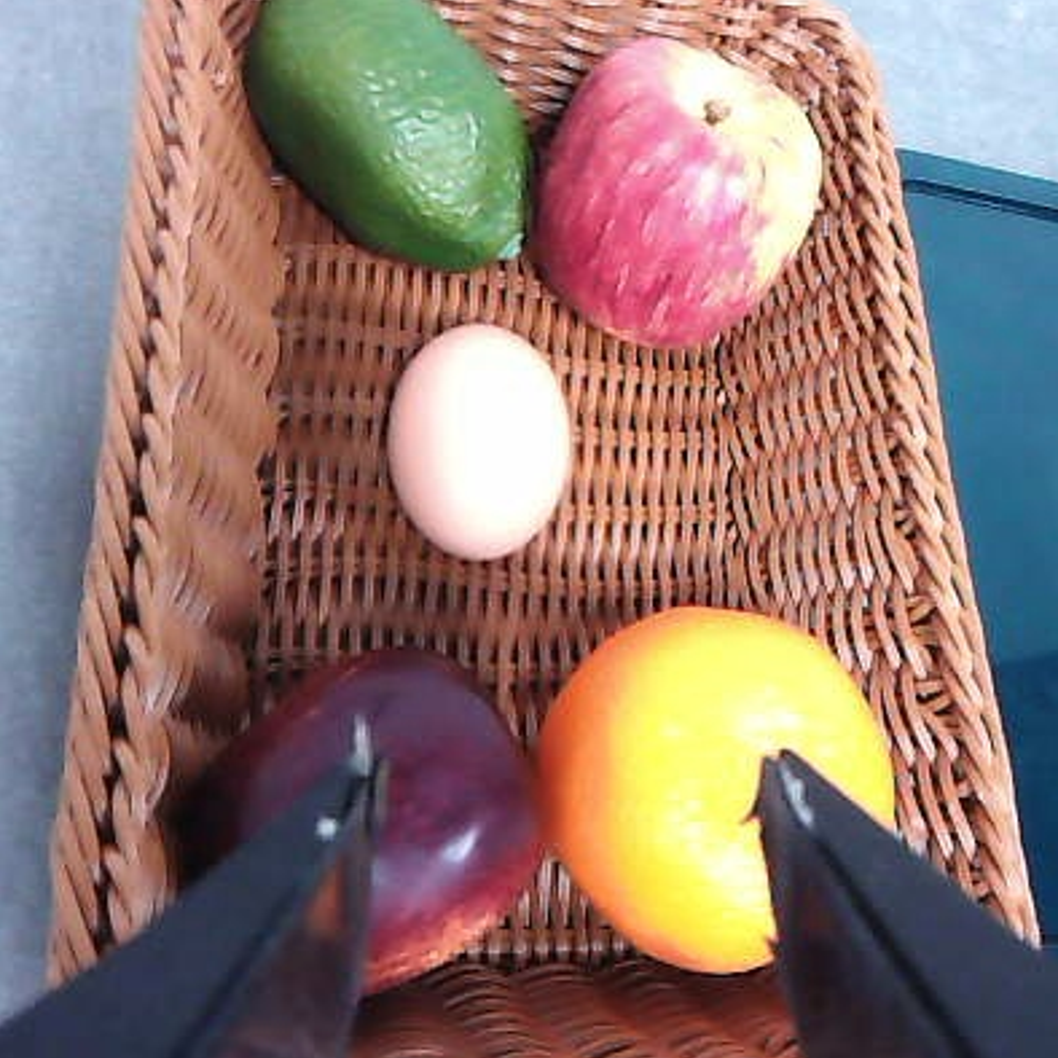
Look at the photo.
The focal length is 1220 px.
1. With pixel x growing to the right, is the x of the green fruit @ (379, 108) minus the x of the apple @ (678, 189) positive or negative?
negative
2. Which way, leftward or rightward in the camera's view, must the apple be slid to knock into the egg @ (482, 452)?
leftward
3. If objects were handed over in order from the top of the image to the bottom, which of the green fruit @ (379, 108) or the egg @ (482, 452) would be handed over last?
the egg
